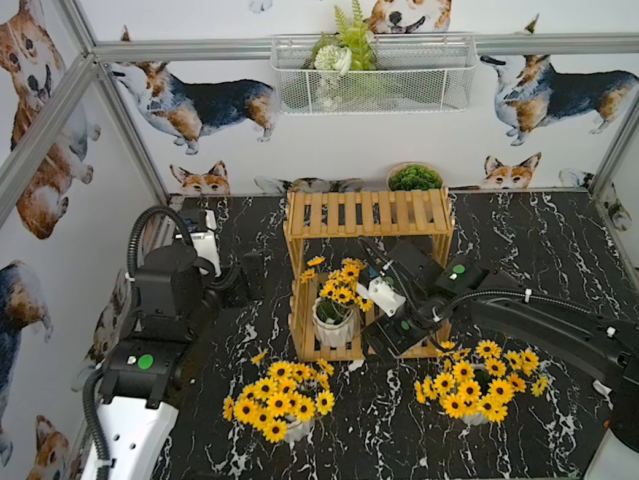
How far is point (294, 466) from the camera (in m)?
0.81
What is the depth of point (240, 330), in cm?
98.9
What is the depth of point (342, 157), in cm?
120.6
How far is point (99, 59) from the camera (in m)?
0.94
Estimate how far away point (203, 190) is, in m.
1.27
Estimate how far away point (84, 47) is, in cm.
91.1
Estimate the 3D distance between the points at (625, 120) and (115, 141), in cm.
121.1
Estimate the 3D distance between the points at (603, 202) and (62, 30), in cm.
133.6
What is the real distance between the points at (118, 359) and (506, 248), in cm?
89.9
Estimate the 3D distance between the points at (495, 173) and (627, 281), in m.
0.42
